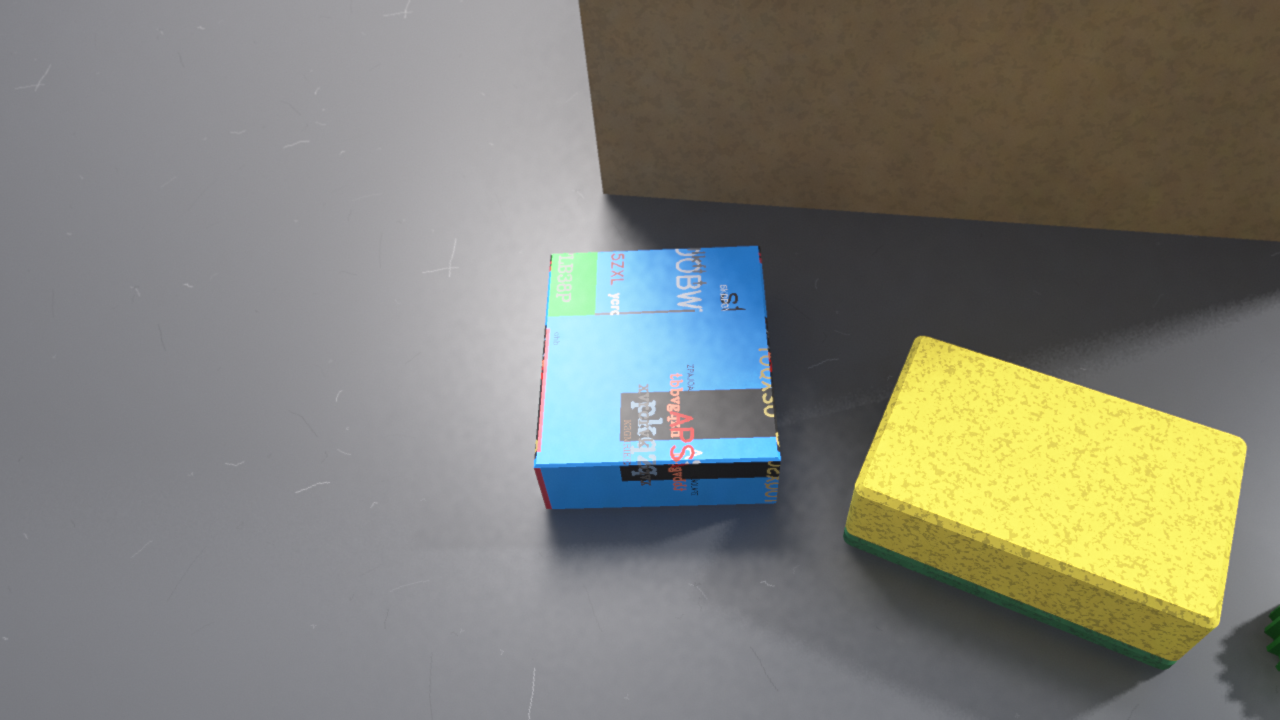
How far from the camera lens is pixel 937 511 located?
256 mm

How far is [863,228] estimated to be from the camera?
364mm

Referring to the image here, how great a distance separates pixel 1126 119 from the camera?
31.7 cm

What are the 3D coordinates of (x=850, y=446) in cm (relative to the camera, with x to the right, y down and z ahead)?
(6.8, 2.8, 30.8)

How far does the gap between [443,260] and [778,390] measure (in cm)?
13.9

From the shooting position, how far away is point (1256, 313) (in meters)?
0.329

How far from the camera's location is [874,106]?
329 millimetres

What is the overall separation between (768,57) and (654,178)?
71 mm

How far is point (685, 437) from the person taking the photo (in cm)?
28.2

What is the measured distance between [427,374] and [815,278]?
0.144 m

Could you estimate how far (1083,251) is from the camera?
351mm

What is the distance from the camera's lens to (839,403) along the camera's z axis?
1.044ft

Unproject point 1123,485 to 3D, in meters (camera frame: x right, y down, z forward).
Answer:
(0.130, 0.034, 0.257)

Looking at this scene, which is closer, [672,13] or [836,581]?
[836,581]

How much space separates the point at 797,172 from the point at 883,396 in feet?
0.309

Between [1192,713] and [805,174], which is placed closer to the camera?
[1192,713]

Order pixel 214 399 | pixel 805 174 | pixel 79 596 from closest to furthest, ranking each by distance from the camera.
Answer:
1. pixel 79 596
2. pixel 214 399
3. pixel 805 174
